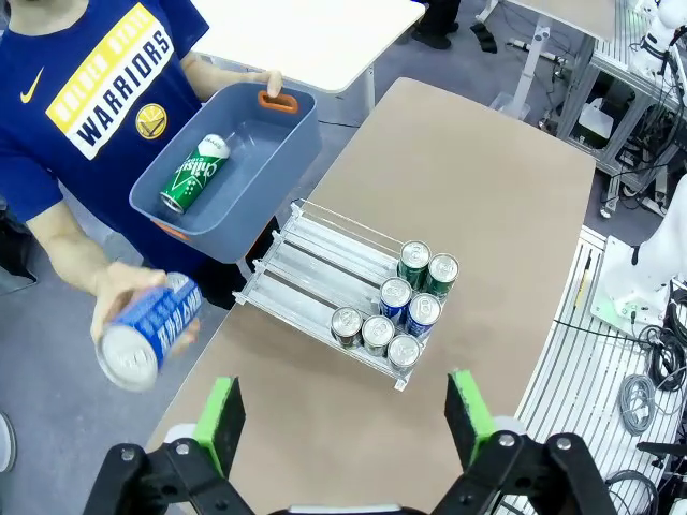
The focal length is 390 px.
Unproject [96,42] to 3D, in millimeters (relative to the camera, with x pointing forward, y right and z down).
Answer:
(444, -389, -340)

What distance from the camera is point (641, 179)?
63.81 inches

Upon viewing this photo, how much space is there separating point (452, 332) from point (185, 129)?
60.7cm

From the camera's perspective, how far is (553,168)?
2.795 feet

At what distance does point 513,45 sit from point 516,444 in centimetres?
302.3

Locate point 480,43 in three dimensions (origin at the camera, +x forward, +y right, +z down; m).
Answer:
(2.336, 0.957, -1.541)

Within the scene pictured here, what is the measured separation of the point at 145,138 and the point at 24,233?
206.7 centimetres

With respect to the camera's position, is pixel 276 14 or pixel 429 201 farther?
pixel 276 14

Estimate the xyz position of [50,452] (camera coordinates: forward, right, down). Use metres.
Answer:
(1.432, -1.563, 1.019)

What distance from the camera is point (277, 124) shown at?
2.168 feet

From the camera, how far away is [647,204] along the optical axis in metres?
1.72

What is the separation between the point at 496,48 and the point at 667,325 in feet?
7.47

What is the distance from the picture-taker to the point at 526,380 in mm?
669

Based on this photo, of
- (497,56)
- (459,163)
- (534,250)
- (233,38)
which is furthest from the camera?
(497,56)

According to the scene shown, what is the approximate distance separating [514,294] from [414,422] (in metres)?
0.33

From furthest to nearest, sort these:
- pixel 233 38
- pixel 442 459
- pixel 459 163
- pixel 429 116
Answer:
pixel 233 38, pixel 429 116, pixel 459 163, pixel 442 459

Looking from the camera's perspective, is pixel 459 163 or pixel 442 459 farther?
pixel 459 163

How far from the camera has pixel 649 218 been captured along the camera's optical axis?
5.674ft

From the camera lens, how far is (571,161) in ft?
2.82

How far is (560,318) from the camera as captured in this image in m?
0.84

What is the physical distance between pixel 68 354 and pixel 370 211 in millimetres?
1862

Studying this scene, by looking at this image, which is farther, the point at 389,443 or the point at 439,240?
the point at 439,240

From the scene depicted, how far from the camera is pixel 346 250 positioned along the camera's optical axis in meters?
0.80
